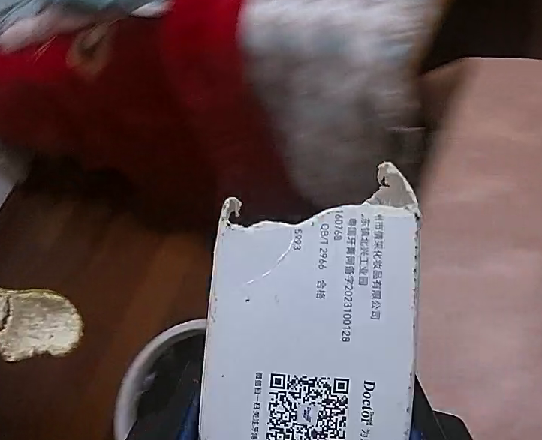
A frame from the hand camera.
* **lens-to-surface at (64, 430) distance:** 95 cm
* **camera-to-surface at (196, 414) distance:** 9 cm
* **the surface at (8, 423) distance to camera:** 105 cm
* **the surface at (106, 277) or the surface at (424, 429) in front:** The surface at (424, 429)
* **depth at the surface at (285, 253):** 10 cm
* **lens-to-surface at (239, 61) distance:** 57 cm
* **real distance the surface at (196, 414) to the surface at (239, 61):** 54 cm
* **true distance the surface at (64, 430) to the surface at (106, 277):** 41 cm
